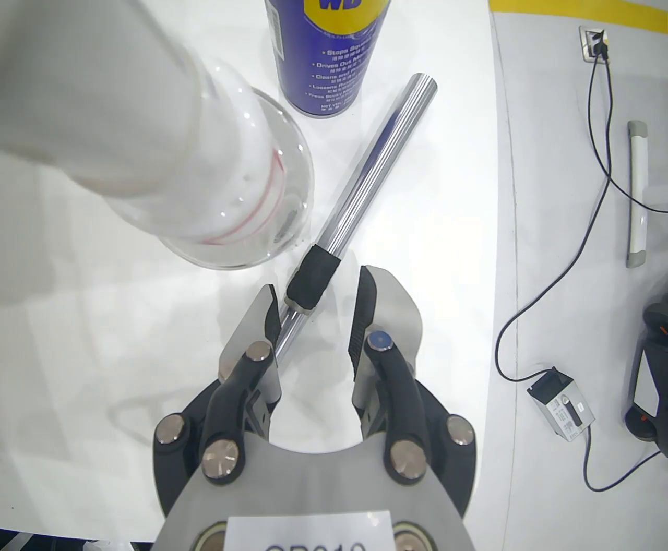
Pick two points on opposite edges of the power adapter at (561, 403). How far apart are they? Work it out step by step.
Actual size ≈ 14.2 cm
Edge pixels: (544, 416), (580, 390)
Apparent size = √((580 − 544)² + (416 − 390)²) = 44 px
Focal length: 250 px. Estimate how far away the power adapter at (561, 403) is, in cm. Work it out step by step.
Distance = focal length × actual size ÷ apparent size = 250 × 14.2 ÷ 44 = 80.7 cm
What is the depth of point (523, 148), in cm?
73.2
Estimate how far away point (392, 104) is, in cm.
14.1
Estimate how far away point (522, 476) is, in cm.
88.7
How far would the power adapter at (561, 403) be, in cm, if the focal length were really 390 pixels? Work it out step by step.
Distance = focal length × actual size ÷ apparent size = 390 × 14.2 ÷ 44 = 125.9 cm
